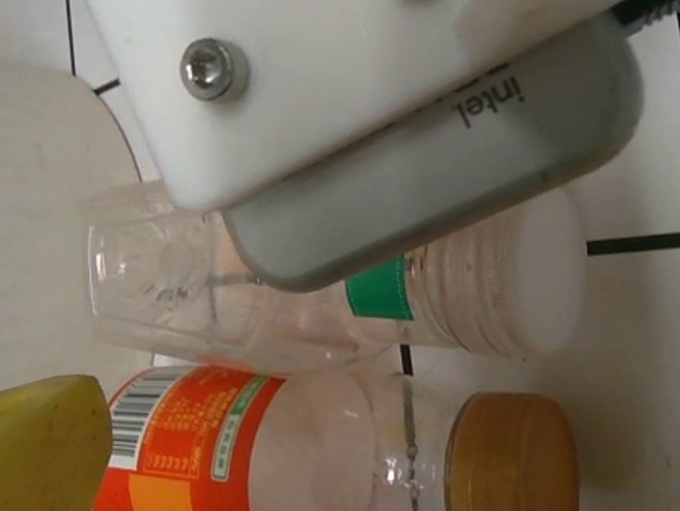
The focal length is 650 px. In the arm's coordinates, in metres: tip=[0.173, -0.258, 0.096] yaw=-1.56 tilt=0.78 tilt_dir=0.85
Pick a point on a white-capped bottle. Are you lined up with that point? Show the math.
White-capped bottle: pixel (467, 296)
Spot straight below the gripper: (628, 318)
Offset right in the picture ≈ -0.020 m
Offset up in the picture ≈ 0.010 m
Picture right, in the arm's axes = (cos(yaw), sin(yaw)) = (cos(-1.56), sin(-1.56)) = (0.011, -1.000)
Picture up, in the arm's axes = (-sin(yaw), cos(yaw)) = (1.000, 0.011)
Move = offset right × picture right + offset up × picture up = -0.020 × (0.011, -1.000) + 0.010 × (1.000, 0.011) = (0.010, 0.020) m
New position = tip + move = (0.173, -0.258) + (0.010, 0.020) = (0.183, -0.238) m
Distance to move = √(0.010² + 0.020²) = 0.022 m
Lined up (within 0.02 m)? 0.022 ≥ 0.02, so no
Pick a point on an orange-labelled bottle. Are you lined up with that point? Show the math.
Orange-labelled bottle: pixel (305, 467)
Spot straight below the gripper: (628, 318)
Offset right in the picture ≈ -0.071 m
Offset up in the picture ≈ -0.040 m
Picture right, in the arm's axes = (cos(yaw), sin(yaw)) = (cos(-1.56), sin(-1.56)) = (0.011, -1.000)
Picture up, in the arm's axes = (-sin(yaw), cos(yaw)) = (1.000, 0.011)
Move = offset right × picture right + offset up × picture up = -0.071 × (0.011, -1.000) + (-0.040) × (1.000, 0.011) = (-0.041, 0.071) m
New position = tip + move = (0.173, -0.258) + (-0.041, 0.071) = (0.132, -0.187) m
Distance to move = √((-0.041)² + 0.071²) = 0.082 m
Lined up (within 0.02 m)? 0.082 ≥ 0.02, so no
